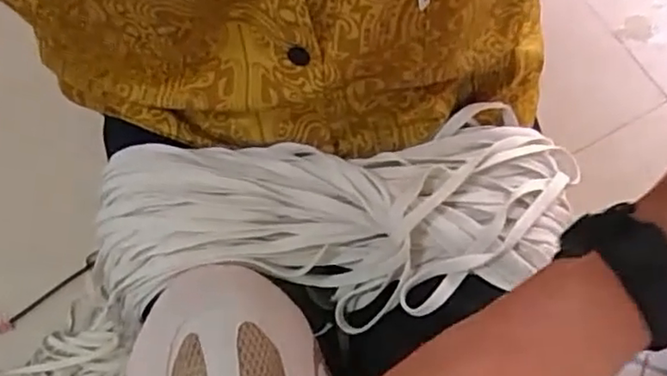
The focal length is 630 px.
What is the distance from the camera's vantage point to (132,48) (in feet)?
1.09

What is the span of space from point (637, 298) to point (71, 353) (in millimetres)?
600

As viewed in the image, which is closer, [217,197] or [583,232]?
[583,232]

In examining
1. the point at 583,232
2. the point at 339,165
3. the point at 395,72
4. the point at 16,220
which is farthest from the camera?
the point at 16,220

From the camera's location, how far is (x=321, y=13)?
0.30m

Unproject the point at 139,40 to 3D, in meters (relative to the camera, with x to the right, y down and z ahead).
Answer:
(-0.101, -0.077, 0.326)

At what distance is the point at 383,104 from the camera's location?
15.54 inches

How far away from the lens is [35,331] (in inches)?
28.24

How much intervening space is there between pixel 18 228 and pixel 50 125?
17.5 cm

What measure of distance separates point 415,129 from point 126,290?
0.678ft

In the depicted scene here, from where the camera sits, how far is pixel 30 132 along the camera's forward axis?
0.97 meters

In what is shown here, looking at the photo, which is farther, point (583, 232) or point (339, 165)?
point (339, 165)

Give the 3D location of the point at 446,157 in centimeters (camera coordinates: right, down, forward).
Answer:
(6.9, -1.9, 38.3)

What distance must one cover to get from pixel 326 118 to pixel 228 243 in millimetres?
97

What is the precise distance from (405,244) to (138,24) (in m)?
0.18

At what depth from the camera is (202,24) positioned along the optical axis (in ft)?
1.05

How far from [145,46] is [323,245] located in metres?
0.15

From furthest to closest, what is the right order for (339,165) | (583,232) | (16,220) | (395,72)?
(16,220) → (339,165) → (395,72) → (583,232)

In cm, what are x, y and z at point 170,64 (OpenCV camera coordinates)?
(-9.2, -7.0, 35.3)

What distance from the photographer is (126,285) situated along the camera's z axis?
38.6cm

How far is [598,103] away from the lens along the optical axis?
84.8 cm

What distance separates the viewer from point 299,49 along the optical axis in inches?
12.71

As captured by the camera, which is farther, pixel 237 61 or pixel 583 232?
pixel 237 61
